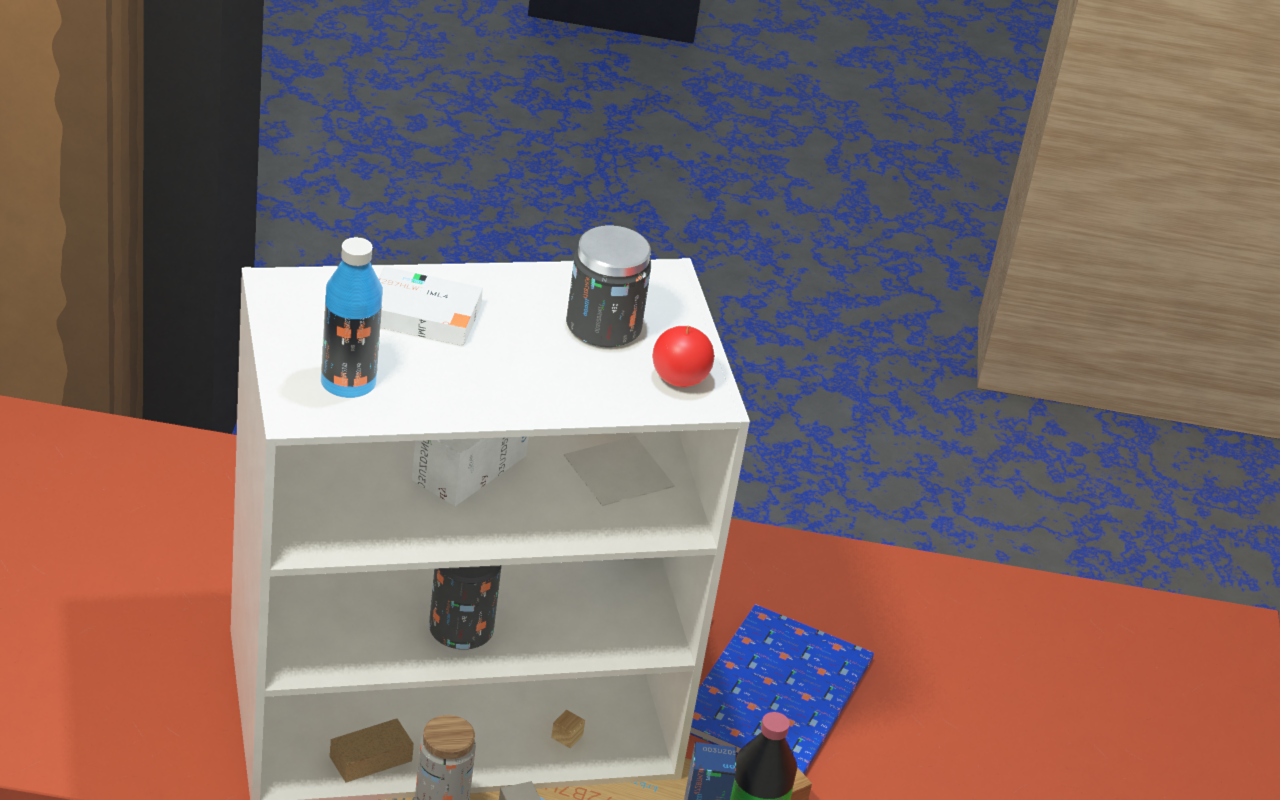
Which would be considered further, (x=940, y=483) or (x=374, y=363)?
(x=940, y=483)

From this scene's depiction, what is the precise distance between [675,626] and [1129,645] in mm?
692

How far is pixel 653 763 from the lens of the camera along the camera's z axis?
9.976 feet

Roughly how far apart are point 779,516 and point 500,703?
1422 millimetres

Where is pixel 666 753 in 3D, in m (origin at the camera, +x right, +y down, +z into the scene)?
(0.032, 0.420, 3.056)

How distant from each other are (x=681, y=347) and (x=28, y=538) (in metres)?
1.00

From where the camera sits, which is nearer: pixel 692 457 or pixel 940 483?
pixel 692 457

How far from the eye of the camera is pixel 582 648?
292.0 centimetres

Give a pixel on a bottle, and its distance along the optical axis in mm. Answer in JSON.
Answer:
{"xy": [352, 323], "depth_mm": 2590}

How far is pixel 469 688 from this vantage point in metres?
3.10

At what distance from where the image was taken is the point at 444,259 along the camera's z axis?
4.91 metres

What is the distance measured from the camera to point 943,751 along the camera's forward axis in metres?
3.13

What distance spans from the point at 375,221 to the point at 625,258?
2326 millimetres

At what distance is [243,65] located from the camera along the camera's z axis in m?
3.97

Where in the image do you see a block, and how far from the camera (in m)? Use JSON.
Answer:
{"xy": [568, 728], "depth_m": 3.030}

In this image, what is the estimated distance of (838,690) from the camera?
3.17m

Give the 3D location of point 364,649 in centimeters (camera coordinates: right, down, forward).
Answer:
(-30.8, 27.9, 287.6)

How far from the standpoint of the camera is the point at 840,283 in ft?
16.42

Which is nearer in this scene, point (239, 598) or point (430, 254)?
point (239, 598)
